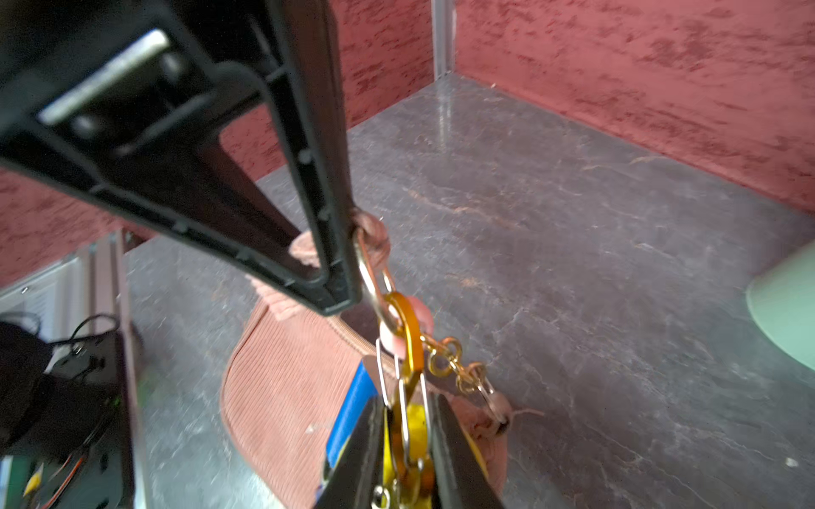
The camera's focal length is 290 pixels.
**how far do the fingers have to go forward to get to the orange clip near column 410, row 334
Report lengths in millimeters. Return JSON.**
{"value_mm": 6}

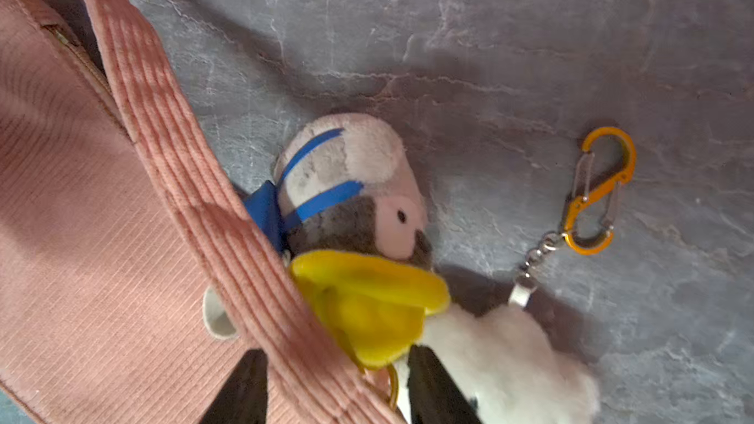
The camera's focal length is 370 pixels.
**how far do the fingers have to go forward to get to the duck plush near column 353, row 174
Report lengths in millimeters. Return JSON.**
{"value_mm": 46}

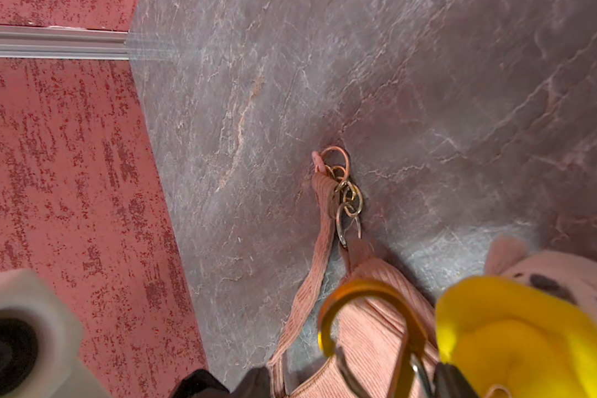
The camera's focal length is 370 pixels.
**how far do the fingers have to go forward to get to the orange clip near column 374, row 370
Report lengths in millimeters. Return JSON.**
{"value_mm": 113}

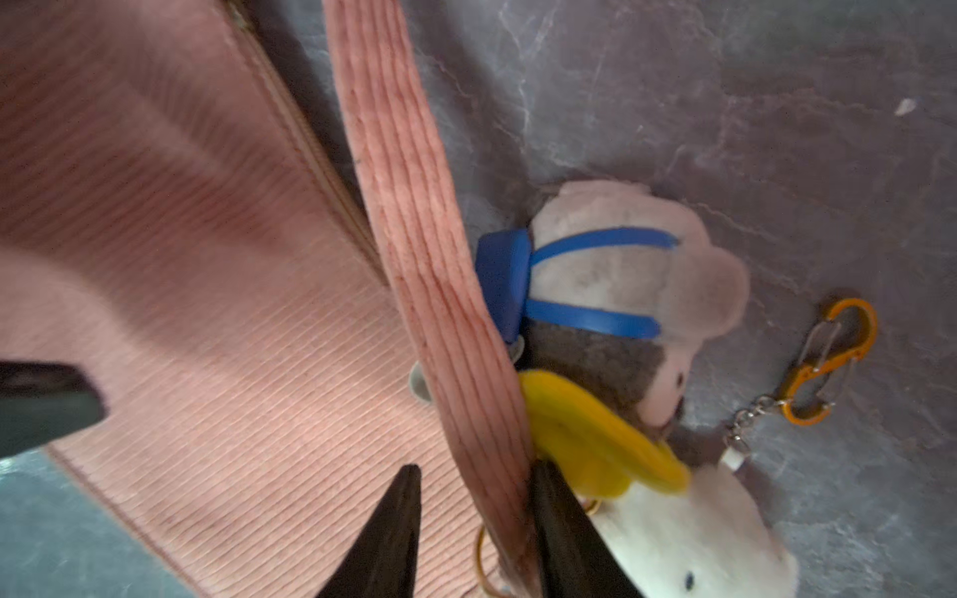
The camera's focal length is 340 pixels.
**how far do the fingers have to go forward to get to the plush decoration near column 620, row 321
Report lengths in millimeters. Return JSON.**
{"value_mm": 8}

